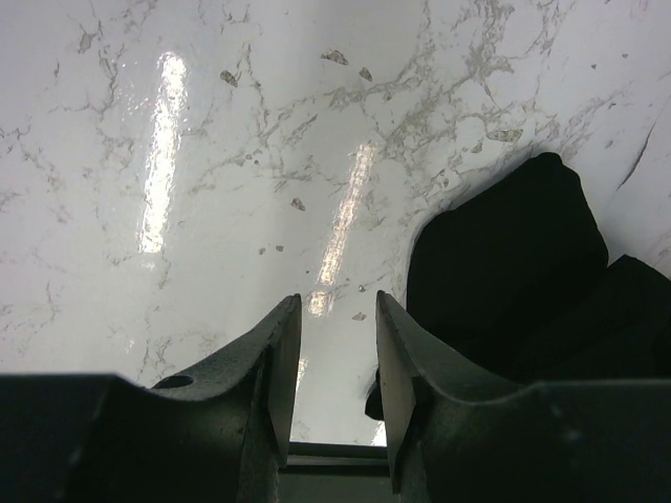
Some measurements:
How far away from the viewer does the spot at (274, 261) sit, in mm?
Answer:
286 mm
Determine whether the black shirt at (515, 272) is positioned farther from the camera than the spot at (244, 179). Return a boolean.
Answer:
True
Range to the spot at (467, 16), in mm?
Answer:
241 mm
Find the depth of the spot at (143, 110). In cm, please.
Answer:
23.0 cm
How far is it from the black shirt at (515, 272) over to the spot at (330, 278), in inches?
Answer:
5.3 in
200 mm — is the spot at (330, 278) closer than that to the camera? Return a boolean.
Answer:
False
